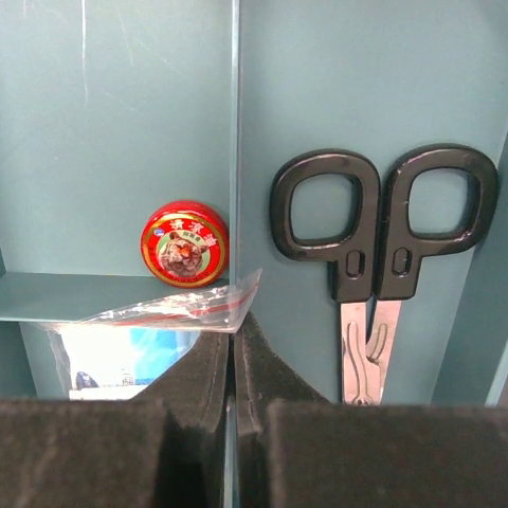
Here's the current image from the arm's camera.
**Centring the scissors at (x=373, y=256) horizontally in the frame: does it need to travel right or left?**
Left

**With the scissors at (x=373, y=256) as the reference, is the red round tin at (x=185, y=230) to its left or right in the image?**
Left

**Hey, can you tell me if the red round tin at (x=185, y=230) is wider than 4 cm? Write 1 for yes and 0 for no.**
0

